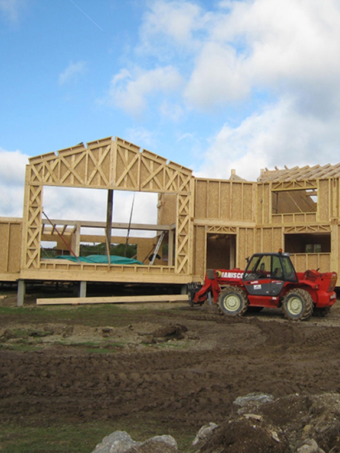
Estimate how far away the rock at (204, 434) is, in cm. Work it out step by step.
Edge pixels: (213, 422), (193, 446)
Real size ≈ 29.8 cm
Apparent size = √((213 - 193)² + (446 - 422)²) = 31 px
Focal length ≈ 500 px
Distance = focal length · real size / apparent size = 500 · 29.8 / 31 = 480.6 cm
